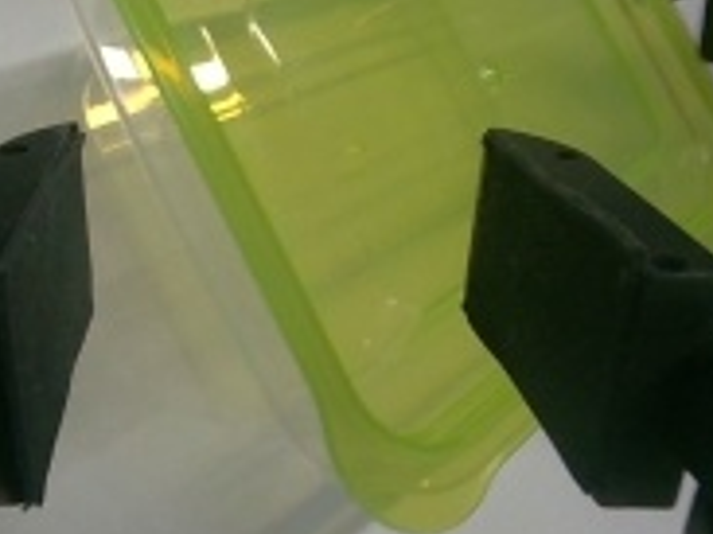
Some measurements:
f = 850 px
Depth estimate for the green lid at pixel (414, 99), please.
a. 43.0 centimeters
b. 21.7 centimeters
b
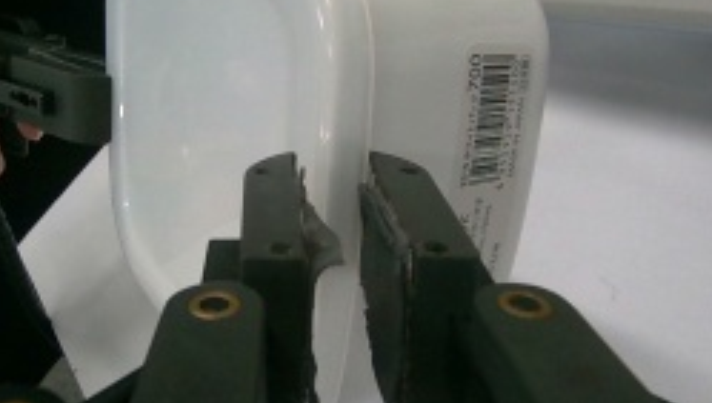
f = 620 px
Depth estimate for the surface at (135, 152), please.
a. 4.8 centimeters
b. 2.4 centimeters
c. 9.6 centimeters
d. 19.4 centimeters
d
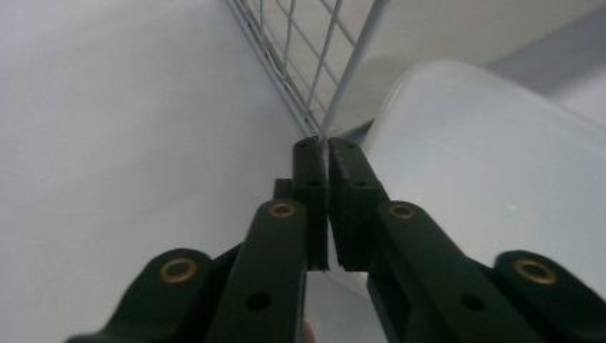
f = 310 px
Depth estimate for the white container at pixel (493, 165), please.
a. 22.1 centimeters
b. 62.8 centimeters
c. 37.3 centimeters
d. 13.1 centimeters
d
